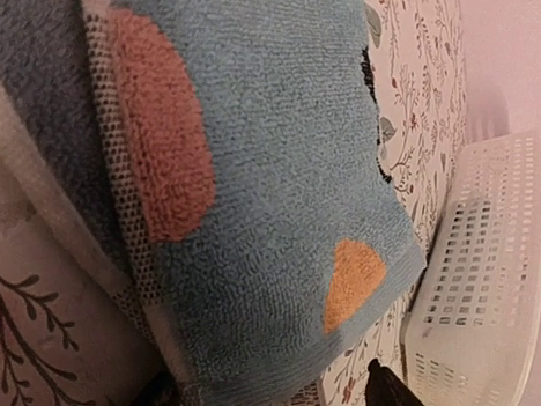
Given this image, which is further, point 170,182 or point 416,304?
point 416,304

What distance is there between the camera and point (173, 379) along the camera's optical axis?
0.092 m

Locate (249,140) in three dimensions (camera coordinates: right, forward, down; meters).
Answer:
(-0.005, 0.094, -0.015)

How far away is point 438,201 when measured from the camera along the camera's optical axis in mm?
361

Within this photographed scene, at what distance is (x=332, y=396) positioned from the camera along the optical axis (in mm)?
195

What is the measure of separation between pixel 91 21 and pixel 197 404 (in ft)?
0.292

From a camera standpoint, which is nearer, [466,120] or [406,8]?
[406,8]

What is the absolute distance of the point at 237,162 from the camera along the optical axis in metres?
0.091

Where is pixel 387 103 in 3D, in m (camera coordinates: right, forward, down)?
(0.065, 0.208, -0.055)

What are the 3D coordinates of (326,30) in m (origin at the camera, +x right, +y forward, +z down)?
(0.018, 0.118, -0.055)

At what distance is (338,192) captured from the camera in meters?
0.125

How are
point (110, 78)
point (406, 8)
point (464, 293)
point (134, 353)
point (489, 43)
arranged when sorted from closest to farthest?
1. point (110, 78)
2. point (134, 353)
3. point (406, 8)
4. point (464, 293)
5. point (489, 43)

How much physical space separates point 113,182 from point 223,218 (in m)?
0.027

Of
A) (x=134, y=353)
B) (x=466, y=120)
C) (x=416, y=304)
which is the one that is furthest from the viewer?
(x=466, y=120)

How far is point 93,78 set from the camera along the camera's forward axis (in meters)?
0.065

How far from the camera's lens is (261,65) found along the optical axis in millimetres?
96

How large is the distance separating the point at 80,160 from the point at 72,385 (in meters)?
0.049

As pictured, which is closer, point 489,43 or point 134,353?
point 134,353

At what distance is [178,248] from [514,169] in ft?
1.259

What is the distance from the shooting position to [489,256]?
0.293 metres

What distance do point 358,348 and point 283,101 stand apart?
0.554 feet

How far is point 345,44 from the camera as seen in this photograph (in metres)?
0.127
